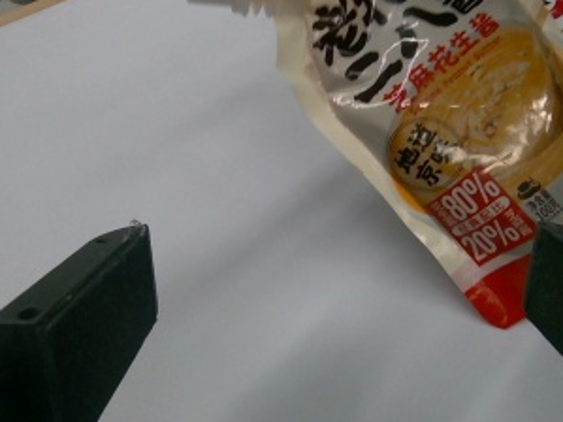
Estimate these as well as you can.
true distance the point at (83, 415) to the point at (213, 138) (cm): 17.5
pouch visible: True
